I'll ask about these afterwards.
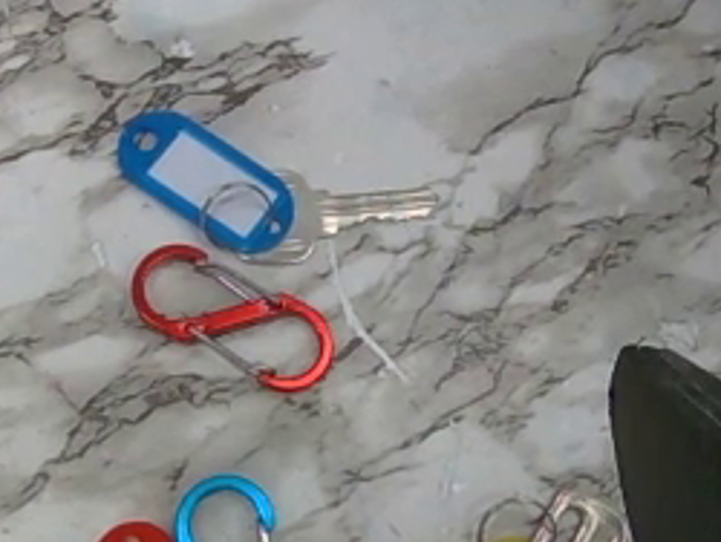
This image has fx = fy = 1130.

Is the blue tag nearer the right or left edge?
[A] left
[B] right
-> [A]
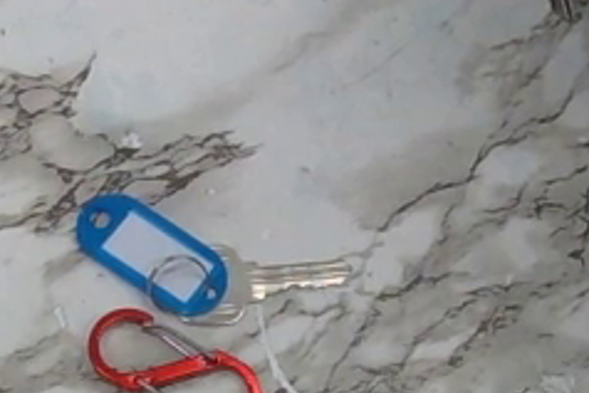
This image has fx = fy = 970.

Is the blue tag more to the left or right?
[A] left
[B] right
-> [A]
